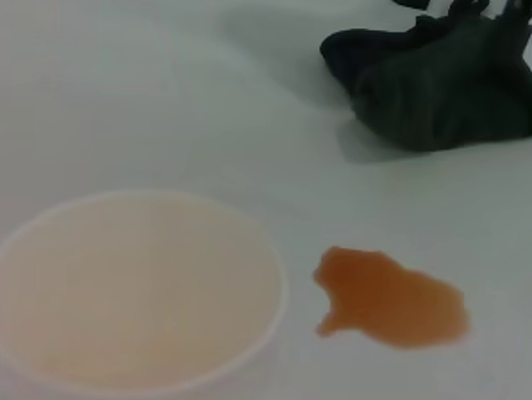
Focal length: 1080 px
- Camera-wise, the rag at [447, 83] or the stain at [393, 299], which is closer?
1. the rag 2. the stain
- 2
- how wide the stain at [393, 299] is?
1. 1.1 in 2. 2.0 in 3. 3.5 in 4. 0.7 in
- 2
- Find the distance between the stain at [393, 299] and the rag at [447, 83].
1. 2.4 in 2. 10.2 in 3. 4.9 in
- 3
